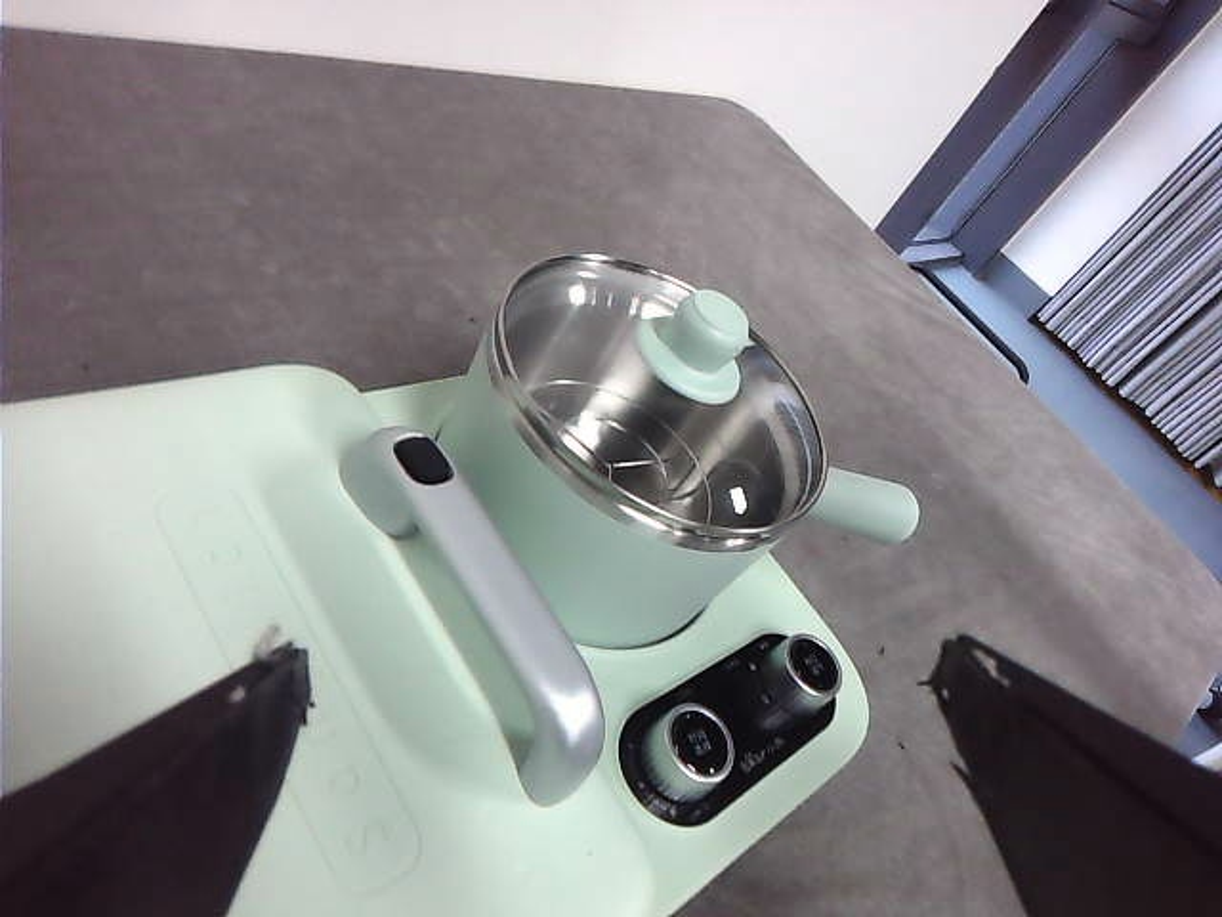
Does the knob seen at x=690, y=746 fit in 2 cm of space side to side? no
